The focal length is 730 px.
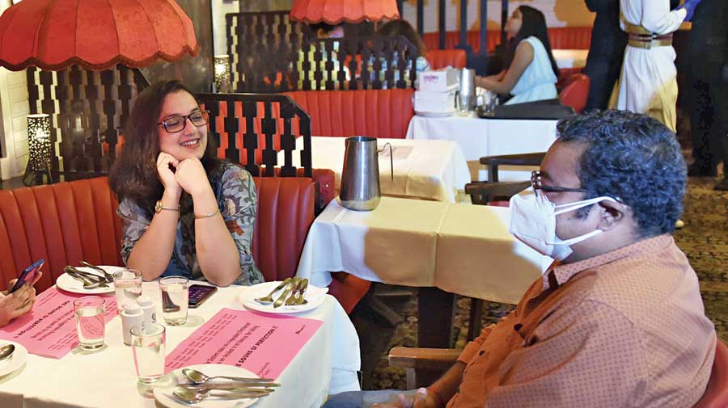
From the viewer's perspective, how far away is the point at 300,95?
4.80 meters

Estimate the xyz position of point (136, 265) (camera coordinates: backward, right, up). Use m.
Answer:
(-2.09, -0.65, -0.18)

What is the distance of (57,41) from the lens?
4.84 ft

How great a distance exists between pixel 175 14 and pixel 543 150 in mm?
3212

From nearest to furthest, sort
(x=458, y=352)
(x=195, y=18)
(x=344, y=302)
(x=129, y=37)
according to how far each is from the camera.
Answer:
(x=129, y=37), (x=458, y=352), (x=344, y=302), (x=195, y=18)

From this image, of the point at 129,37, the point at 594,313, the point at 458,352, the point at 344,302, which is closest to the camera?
the point at 594,313

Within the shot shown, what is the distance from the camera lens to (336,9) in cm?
411

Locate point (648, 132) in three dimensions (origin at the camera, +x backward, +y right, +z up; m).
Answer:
(-1.29, 0.50, 0.13)

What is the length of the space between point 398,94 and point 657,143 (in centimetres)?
364

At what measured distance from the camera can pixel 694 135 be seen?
22.3 ft

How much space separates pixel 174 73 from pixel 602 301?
170 inches

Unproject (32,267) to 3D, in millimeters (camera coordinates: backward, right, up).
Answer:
(-1766, -798, -152)

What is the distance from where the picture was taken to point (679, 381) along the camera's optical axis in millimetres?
1152

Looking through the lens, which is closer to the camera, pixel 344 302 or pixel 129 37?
pixel 129 37

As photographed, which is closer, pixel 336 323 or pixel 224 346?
pixel 224 346

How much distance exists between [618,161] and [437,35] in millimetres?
8107

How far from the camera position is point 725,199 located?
566 centimetres

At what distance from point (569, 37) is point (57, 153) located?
24.0ft

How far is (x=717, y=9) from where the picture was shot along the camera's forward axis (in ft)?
21.2

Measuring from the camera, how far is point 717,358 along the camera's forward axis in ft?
4.19

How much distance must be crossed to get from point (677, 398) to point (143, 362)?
95 centimetres

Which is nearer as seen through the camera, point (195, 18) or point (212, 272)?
point (212, 272)

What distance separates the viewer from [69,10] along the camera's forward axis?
4.80ft
